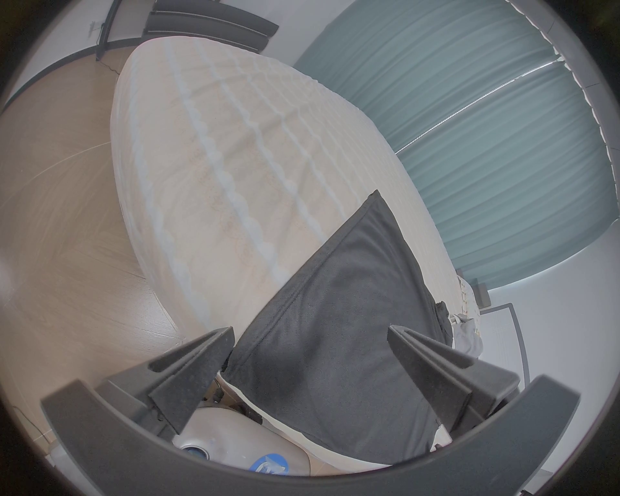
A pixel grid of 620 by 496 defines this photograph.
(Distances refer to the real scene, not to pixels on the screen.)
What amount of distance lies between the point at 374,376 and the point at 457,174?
1703mm

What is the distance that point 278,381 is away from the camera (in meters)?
0.117

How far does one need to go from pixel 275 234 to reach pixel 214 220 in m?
0.061

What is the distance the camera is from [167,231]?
0.371 feet

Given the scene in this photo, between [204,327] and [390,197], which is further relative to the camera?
[390,197]

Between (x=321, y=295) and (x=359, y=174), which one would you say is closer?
(x=321, y=295)

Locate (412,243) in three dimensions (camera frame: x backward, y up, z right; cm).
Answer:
(-44.8, 1.3, 30.3)

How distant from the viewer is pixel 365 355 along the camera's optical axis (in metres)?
0.183

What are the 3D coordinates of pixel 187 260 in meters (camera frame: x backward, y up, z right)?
(-0.116, -0.010, -0.098)

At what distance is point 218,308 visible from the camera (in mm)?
119

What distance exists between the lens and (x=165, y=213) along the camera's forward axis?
0.373 ft

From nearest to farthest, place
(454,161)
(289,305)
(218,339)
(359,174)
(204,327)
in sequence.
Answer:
1. (218,339)
2. (204,327)
3. (289,305)
4. (359,174)
5. (454,161)

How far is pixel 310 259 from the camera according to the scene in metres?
0.181

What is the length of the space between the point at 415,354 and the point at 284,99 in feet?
1.474

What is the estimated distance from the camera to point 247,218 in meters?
0.154

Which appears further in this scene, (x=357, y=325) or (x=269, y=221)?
(x=357, y=325)

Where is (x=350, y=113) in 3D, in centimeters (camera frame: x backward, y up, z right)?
(-65.5, 64.4, 19.4)

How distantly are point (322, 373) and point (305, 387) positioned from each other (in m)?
0.022

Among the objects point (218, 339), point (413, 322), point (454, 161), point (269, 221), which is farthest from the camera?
point (454, 161)

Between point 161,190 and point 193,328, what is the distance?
12.4cm

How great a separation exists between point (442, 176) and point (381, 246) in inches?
59.09

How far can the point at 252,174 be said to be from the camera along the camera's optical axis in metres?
0.174

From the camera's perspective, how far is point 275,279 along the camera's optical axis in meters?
0.151
